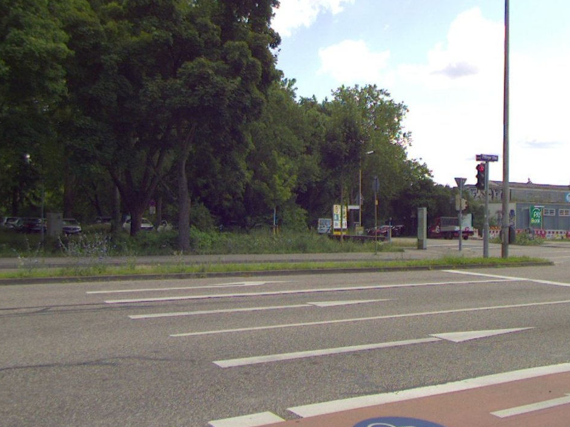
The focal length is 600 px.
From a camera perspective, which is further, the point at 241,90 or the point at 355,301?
the point at 241,90

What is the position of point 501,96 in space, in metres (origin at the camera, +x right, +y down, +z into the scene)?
(7.19, -3.73, 19.76)

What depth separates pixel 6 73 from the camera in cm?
2183

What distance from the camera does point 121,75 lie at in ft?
77.1

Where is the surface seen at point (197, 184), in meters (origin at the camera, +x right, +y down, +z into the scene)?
(-6.90, -2.19, 47.06)

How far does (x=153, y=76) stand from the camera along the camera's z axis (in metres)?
22.8

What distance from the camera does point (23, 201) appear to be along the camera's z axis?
245 feet

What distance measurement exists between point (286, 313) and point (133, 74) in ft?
61.8

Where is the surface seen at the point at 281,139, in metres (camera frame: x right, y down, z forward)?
(-0.42, -7.52, 62.56)

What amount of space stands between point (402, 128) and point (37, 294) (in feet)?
215

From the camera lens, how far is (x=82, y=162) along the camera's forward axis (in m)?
23.1

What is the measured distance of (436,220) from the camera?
63247mm

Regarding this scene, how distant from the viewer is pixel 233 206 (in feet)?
155

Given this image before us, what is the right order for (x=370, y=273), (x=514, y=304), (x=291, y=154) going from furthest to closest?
(x=291, y=154), (x=370, y=273), (x=514, y=304)

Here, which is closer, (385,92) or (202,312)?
(202,312)

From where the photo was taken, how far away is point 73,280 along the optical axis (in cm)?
1213

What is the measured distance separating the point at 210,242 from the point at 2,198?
52.8 metres

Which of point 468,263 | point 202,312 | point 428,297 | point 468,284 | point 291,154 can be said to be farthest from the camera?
point 291,154

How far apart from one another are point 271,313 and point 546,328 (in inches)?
147

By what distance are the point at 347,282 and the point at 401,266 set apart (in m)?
4.54

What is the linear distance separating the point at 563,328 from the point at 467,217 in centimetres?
6376

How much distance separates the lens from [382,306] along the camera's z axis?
943 cm

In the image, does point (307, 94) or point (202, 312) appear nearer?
point (202, 312)
